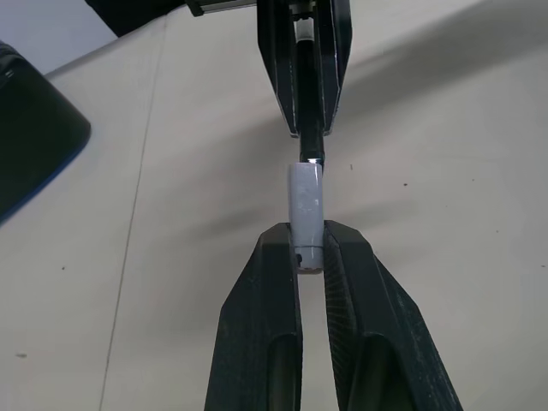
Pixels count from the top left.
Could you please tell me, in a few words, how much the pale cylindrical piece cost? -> Can't tell from the photo.
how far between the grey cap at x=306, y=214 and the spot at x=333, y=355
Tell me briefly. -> 37 mm
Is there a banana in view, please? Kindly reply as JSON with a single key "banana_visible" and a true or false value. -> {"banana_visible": false}
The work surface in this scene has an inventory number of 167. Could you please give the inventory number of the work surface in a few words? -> Inventory number 167.
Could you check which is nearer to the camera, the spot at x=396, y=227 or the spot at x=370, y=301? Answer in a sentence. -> The spot at x=370, y=301 is closest.
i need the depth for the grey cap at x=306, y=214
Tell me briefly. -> About 94 mm.
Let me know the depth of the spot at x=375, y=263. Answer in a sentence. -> I'd estimate 73 mm.
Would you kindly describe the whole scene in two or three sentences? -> Two dark gripper fingers reach in from the bottom and hold a pale, cylindrical piece, while another dark gripper at the top holds a thin black part in line with it. Below them is an off-white surface with a few dark specks, a thin line and soft shadows. A dark object with a rounded corner is partly visible at the left edge.
